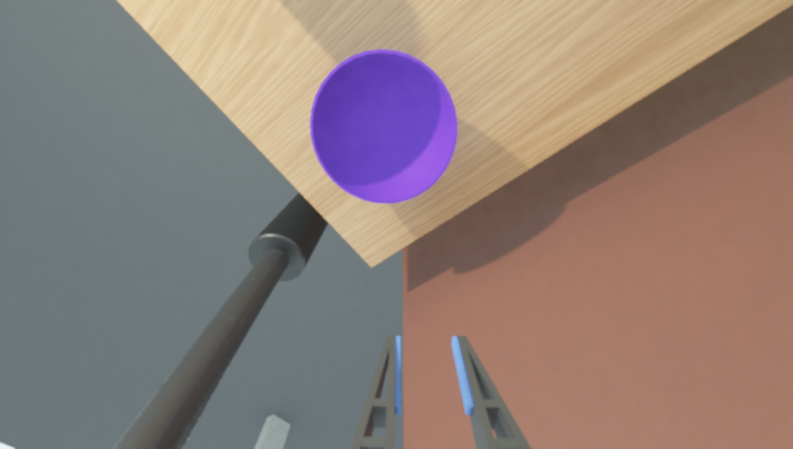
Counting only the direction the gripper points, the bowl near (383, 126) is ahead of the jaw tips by 12 inches.
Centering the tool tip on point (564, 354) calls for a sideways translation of 6 inches to the right.
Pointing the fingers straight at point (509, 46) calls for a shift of 5 inches to the right and 5 inches up.
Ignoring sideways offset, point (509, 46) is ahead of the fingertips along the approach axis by 12 inches.
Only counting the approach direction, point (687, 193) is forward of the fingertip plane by 10 inches.
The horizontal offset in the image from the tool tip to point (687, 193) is 13 inches to the right.
